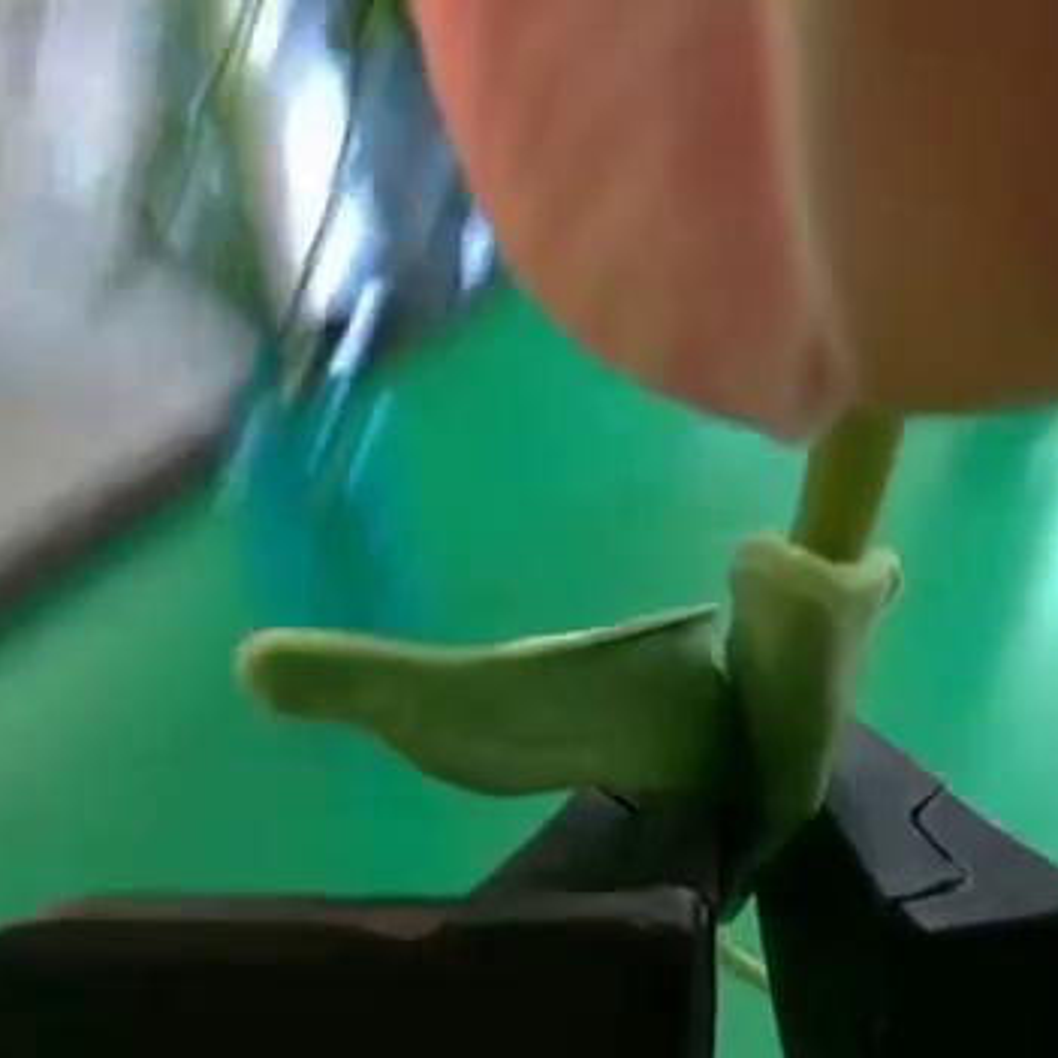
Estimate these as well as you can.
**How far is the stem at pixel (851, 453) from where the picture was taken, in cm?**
7.6 centimeters, roughly.

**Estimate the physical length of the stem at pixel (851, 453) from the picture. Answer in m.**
Approximately 0.012 meters.

